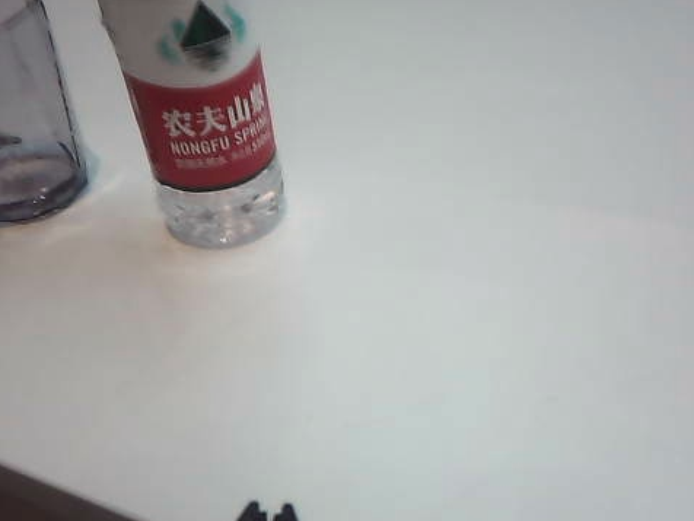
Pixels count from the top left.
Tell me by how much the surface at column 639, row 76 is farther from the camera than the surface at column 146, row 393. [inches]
7.0 inches

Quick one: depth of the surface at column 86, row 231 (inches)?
13.5 inches

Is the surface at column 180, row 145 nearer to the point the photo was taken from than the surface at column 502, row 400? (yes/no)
no

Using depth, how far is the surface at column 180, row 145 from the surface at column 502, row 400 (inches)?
6.7 inches

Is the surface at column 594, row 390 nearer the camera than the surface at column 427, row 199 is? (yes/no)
yes

